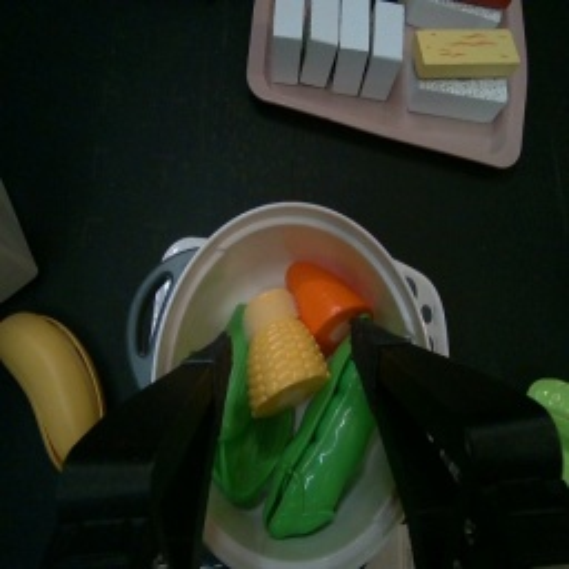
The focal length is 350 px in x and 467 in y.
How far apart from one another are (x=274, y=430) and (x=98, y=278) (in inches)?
5.72

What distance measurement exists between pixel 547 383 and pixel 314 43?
23.2cm

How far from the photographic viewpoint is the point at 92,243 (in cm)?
24.0

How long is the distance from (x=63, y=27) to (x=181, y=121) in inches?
4.67

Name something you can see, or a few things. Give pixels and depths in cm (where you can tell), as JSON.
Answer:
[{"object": "white pot", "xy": [205, 281]}, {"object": "banana", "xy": [50, 383], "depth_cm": 19.1}, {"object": "green pea pod", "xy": [312, 441], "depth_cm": 17.3}]

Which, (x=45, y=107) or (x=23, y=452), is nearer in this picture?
(x=23, y=452)

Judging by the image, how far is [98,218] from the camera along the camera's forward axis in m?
0.244

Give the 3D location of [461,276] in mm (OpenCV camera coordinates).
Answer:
(134, -6, 253)

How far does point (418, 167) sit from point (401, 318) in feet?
0.475

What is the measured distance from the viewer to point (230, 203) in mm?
253

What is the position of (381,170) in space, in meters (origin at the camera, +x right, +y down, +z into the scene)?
(0.080, -0.068, 0.268)

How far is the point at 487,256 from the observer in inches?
10.14

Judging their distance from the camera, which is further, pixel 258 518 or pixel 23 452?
pixel 23 452

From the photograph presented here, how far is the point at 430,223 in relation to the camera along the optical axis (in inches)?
10.27

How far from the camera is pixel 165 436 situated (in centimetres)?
7.8

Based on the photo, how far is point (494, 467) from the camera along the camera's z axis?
71 mm

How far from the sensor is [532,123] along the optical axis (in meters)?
0.287
